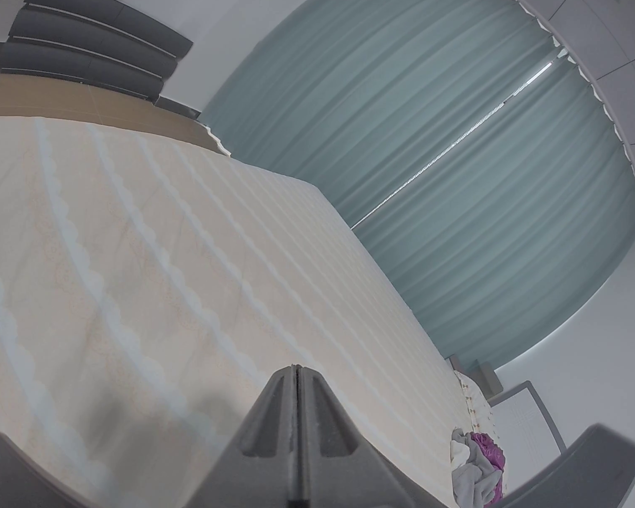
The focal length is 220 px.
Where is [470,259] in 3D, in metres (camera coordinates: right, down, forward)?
(1.032, 0.030, 1.303)

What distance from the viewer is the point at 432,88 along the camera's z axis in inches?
44.16

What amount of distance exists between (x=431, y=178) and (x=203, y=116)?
6.220ft

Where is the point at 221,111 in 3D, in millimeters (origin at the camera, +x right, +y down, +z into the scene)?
(-780, -1197, 1523)

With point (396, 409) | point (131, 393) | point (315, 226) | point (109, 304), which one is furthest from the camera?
point (315, 226)

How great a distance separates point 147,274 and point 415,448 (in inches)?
20.99

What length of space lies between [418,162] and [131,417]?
1.55 metres

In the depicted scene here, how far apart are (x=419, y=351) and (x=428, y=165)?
1.09m

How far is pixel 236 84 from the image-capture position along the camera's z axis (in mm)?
1430

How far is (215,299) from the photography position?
214 millimetres

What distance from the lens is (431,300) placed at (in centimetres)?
142.0

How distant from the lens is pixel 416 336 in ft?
2.93

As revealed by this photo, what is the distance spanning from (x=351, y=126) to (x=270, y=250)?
129.3cm

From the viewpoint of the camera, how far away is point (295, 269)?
403 mm

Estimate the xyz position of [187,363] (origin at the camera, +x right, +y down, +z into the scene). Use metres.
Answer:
(-0.106, 0.090, 0.148)

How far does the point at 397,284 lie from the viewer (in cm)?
144.6

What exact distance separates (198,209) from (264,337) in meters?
0.20

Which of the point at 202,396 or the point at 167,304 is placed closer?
the point at 202,396

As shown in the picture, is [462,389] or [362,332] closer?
[362,332]

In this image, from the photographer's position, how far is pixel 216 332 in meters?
0.19

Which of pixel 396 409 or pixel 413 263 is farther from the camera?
pixel 413 263

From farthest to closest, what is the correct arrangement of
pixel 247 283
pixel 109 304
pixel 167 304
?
1. pixel 247 283
2. pixel 167 304
3. pixel 109 304

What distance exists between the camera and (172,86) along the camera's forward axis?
124.0 cm
